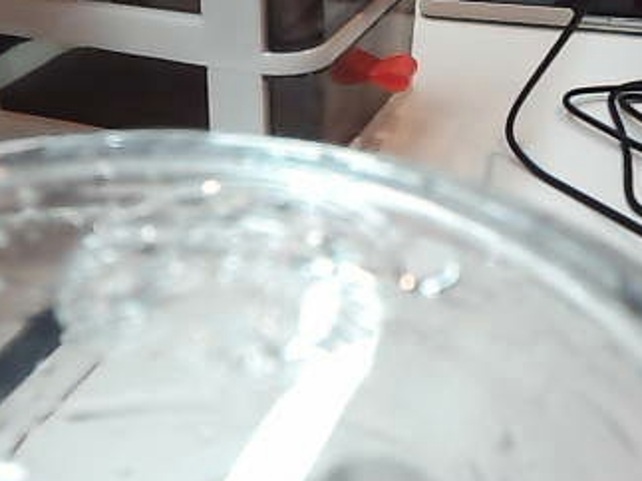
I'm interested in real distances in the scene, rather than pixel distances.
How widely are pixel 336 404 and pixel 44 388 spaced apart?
0.258 ft

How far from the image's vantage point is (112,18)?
1.027 ft

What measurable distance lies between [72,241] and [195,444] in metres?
0.107

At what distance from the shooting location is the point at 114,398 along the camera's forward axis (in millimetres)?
235

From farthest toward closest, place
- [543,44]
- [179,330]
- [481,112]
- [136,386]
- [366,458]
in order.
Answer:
1. [543,44]
2. [481,112]
3. [179,330]
4. [136,386]
5. [366,458]

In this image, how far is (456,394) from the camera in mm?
236

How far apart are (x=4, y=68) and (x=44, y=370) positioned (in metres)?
0.156

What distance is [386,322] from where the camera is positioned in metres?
0.262

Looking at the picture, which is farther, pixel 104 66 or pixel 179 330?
pixel 104 66

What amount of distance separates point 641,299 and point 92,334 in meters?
0.159

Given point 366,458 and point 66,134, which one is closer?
point 366,458

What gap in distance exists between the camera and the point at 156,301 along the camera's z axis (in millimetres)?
273

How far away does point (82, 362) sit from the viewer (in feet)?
0.811

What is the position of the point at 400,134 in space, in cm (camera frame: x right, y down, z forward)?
(3.2, -4.4, 37.5)

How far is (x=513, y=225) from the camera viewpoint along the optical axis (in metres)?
0.300

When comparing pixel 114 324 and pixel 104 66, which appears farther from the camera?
pixel 104 66

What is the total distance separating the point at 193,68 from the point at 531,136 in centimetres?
14.3

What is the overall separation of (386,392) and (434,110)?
0.613 feet

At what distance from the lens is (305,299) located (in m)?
0.273

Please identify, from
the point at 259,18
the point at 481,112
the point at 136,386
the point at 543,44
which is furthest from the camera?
the point at 543,44

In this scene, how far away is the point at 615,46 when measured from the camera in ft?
1.483

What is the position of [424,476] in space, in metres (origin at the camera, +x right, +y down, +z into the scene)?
(0.024, 0.055, 0.211)

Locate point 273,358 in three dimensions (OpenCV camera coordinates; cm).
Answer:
(-1.3, 3.3, 24.9)
